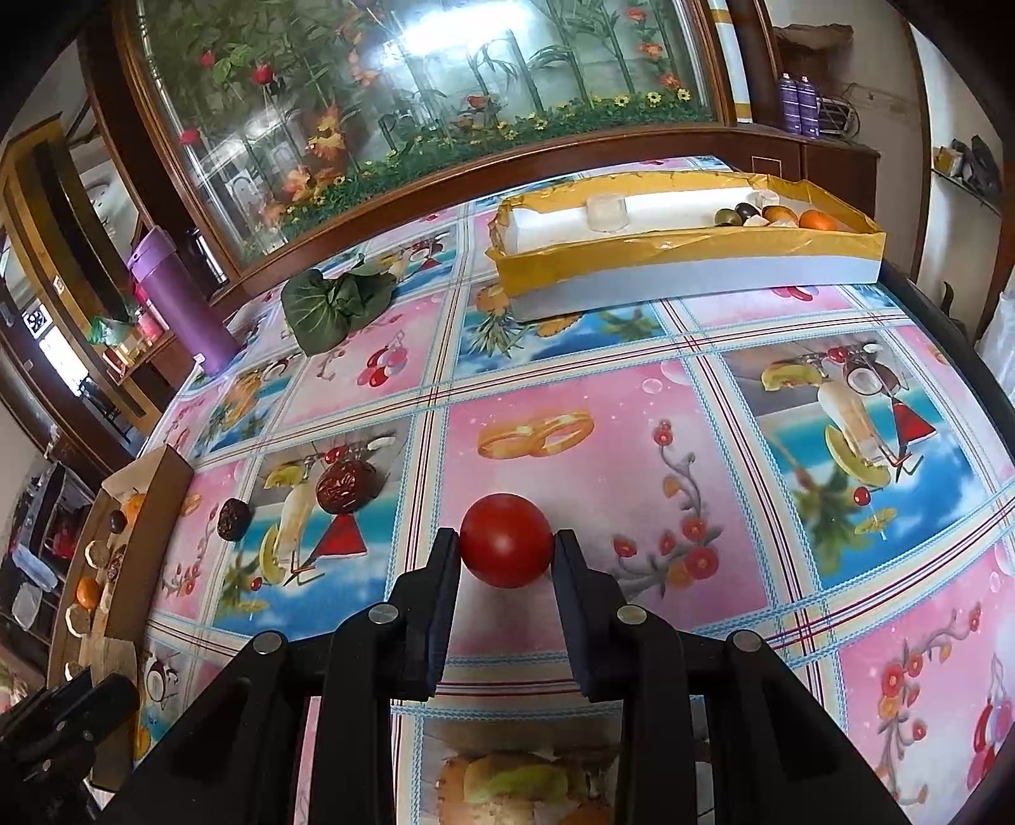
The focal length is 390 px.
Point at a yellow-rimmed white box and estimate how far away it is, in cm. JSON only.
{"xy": [698, 266], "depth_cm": 19.1}
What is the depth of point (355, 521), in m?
0.18
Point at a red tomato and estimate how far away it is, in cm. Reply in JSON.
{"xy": [506, 539], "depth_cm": 11.2}
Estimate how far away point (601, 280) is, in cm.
20.7
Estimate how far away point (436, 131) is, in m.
0.92
